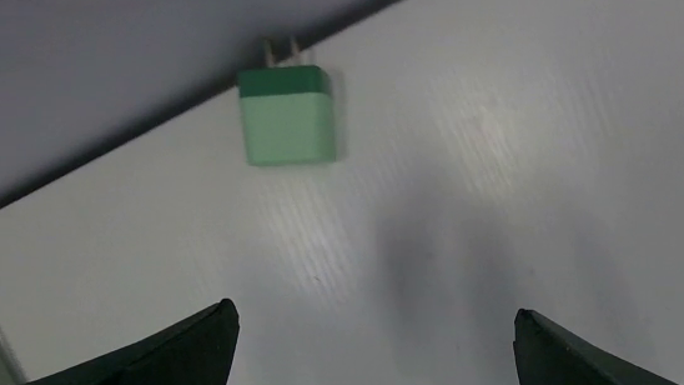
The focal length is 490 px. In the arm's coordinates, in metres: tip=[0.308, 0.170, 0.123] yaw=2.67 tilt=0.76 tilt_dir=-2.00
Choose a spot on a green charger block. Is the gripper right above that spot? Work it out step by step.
Green charger block: pixel (286, 100)
Going straight down, the gripper lands at: (393, 267)
Gap right in the image ~ -0.049 m
Gap up in the image ~ 0.081 m
Image right, in the arm's axes = (cos(yaw), sin(yaw)) = (cos(2.67), sin(2.67)) = (-0.891, 0.454)
Image up, in the arm's axes = (-sin(yaw), cos(yaw)) = (-0.454, -0.891)
Move = gap right * image right + gap up * image up = -0.049 * (-0.891, 0.454) + 0.081 * (-0.454, -0.891) = (0.007, -0.094) m
Target = tip + move = (0.308, 0.170) + (0.007, -0.094) = (0.315, 0.076) m
Distance to move = sqrt(0.007**2 + (-0.094)**2) = 0.094 m
Lined up (within 0.02 m)? 0.094 >= 0.02, so no
